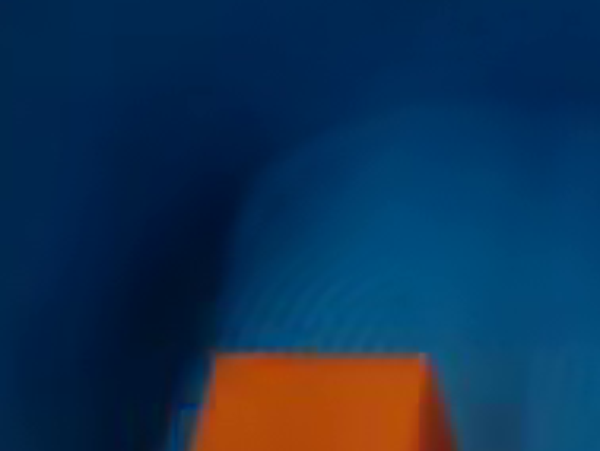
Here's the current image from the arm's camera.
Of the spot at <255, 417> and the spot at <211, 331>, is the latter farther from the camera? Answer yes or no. Yes.
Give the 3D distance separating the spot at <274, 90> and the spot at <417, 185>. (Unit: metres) 0.045
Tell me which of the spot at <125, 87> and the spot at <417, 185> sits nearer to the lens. spot at <125, 87>
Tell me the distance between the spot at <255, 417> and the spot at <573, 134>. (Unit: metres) 0.126
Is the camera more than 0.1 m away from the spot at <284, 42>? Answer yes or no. Yes.
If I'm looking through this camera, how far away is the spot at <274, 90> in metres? 0.243
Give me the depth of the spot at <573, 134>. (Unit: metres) 0.238
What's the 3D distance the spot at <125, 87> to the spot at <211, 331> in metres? 0.065
